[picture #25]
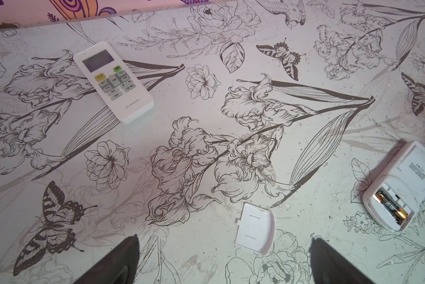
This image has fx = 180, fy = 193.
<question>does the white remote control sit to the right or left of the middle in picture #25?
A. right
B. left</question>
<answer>B.</answer>
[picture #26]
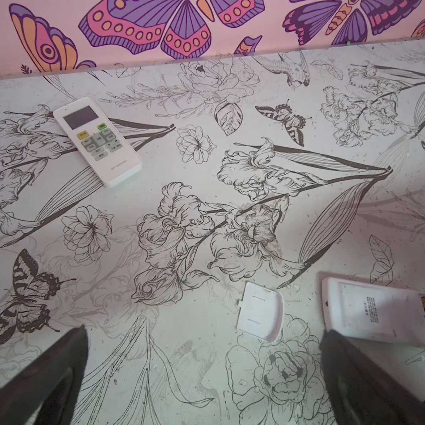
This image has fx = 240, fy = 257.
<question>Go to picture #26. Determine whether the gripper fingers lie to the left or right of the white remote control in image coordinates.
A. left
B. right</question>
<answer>B.</answer>
